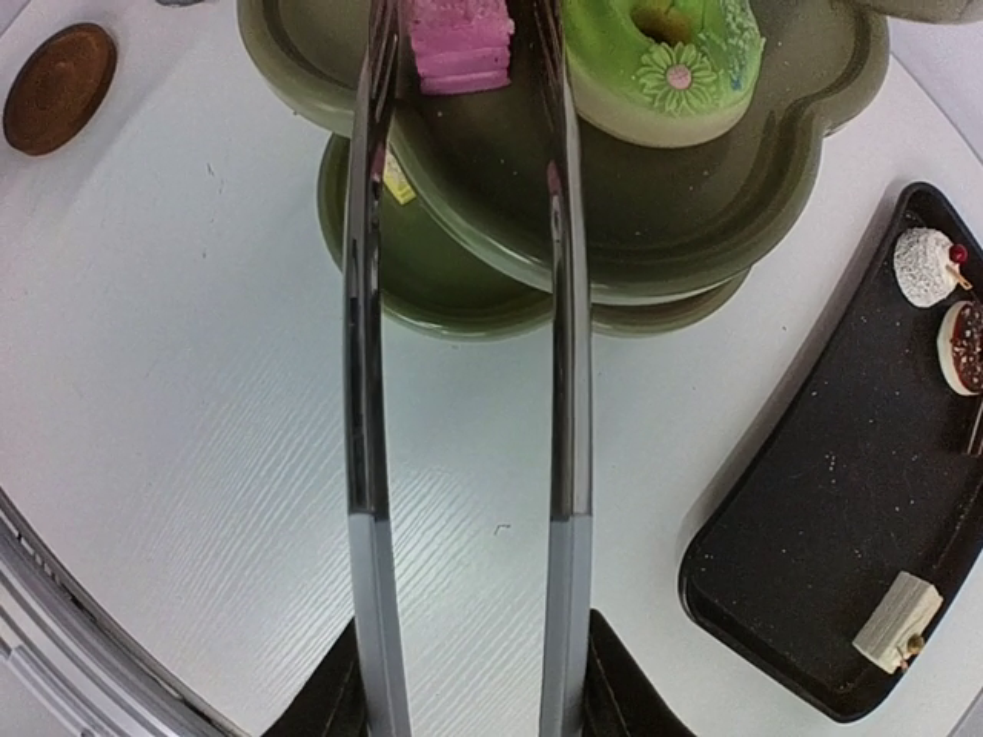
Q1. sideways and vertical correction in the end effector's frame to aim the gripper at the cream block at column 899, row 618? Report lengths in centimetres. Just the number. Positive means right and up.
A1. [28.9, -17.9]

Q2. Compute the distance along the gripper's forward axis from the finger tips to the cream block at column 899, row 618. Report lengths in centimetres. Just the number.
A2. 8.9

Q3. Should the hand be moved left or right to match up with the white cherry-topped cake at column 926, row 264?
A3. right

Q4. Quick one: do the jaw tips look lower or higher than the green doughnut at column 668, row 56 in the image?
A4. Lower

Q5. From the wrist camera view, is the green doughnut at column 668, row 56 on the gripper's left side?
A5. No

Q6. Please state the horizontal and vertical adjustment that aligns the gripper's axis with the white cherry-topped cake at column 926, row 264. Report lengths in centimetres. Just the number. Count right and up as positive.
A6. [29.9, 3.5]

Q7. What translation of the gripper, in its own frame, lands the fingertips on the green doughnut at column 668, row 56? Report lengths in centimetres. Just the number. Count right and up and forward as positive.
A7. [5.2, 11.0, 8.1]

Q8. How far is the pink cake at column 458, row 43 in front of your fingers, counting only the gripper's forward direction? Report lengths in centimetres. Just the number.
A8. 8.6

